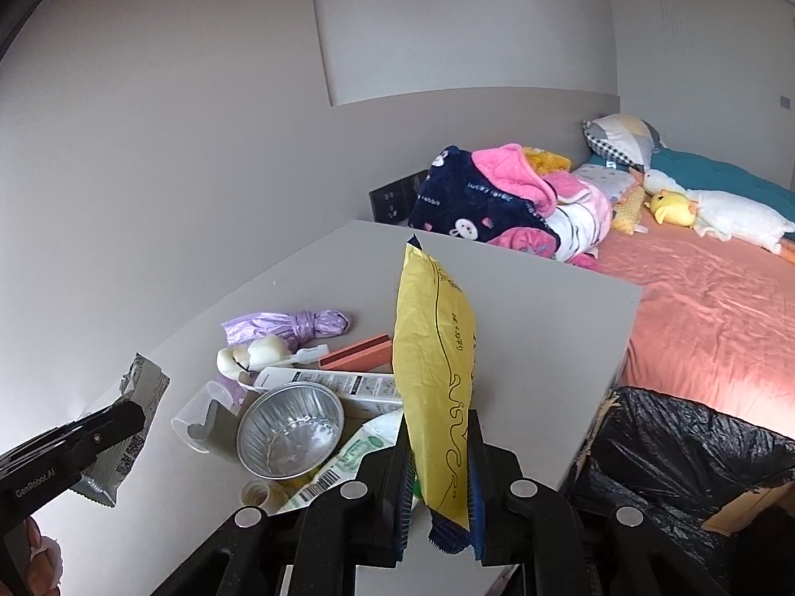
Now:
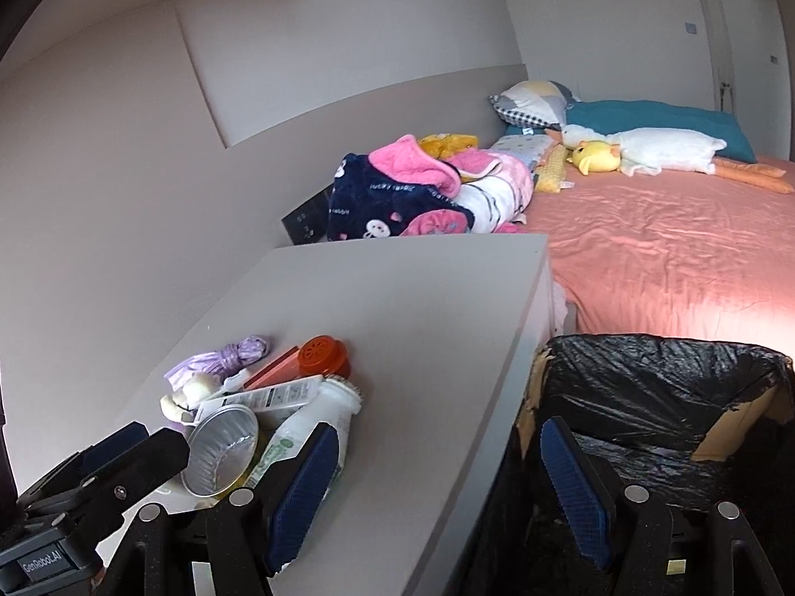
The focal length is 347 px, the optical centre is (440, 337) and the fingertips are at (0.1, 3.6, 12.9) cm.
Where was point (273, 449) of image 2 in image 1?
[360, 445]
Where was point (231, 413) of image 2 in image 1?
[310, 392]
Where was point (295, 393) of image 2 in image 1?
[388, 388]
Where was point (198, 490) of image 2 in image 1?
[251, 464]
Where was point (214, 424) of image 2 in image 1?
[285, 397]
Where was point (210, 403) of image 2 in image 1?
[277, 370]
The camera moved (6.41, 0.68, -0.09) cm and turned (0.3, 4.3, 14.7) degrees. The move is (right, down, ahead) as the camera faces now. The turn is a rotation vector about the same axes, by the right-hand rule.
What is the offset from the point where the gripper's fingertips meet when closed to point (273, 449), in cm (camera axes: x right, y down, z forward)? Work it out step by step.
In image 1: (360, 445)
Lens distortion: too large to triangulate
Depth ≈ 20.3 cm
Right of the camera ≈ -11.1 cm
Down from the camera ≈ 7.4 cm
From the fingertips = (right, down, depth) - fingertips = (-11.1, 7.4, 20.3) - (0.1, 3.6, 12.9) = (-11.2, 3.8, 7.4) cm
Between the fingers? no
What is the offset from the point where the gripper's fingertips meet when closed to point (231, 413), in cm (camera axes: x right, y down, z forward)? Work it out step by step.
In image 1: (310, 392)
Lens distortion: too large to triangulate
Depth ≈ 23.9 cm
Right of the camera ≈ -16.9 cm
Down from the camera ≈ 6.2 cm
From the fingertips = (right, down, depth) - fingertips = (-16.9, 6.2, 23.9) - (0.1, 3.6, 12.9) = (-17.0, 2.6, 11.0) cm
Between the fingers? no
